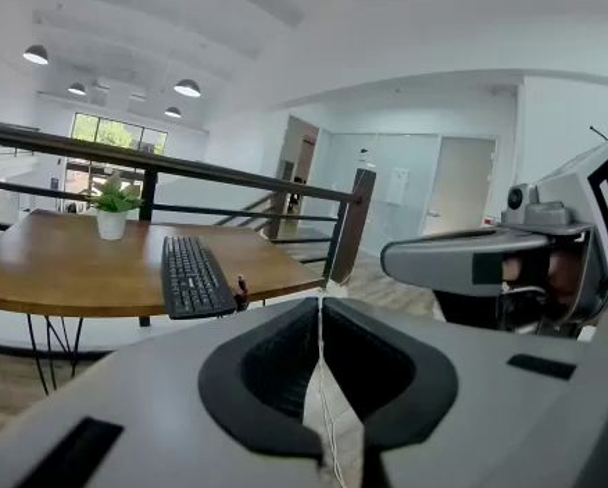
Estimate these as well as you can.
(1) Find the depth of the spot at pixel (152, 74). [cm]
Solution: 359.8 centimeters
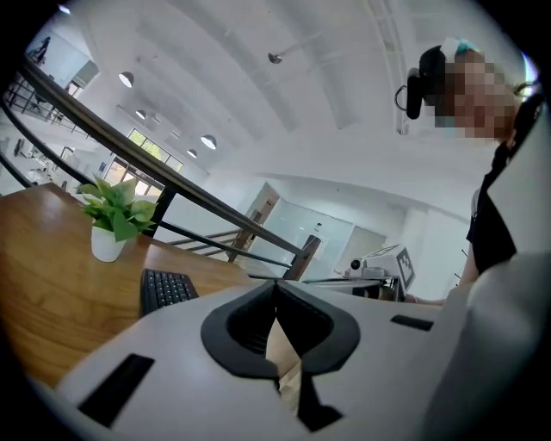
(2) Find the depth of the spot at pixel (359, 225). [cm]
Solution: 305.6 centimeters
